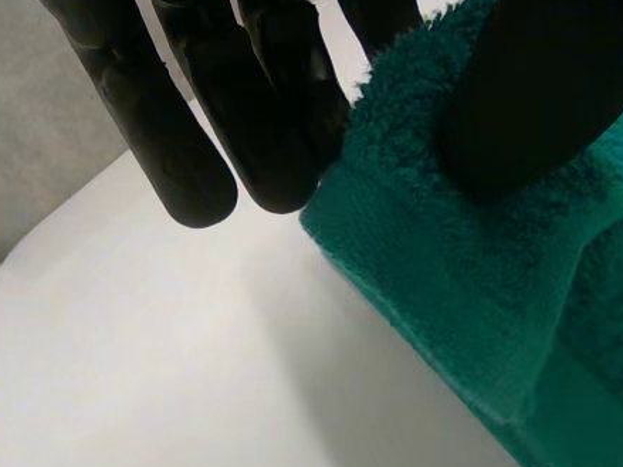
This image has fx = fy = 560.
distance the surface at [122, 180] and the surface at [24, 352]
I need it in millimetres. Leave out the unit. -> 201
Work out how far the surface at [63, 376] is from the camera's viewpoint. I need it in millimetres. Leave out the unit. -> 347
How far is the surface at [373, 396] from where the picture was taken (millimetres)? Leave out the unit. -> 191
Say the depth of the surface at [24, 352]. I need it in millimetres. Leave out the unit. -> 409
What distance separates the surface at [373, 396] from the surface at [199, 382] (millimetres)? Leave out the unit. -> 99
What depth does the camera see the surface at [47, 50] at (millimetres)? Leave out the unit. -> 567
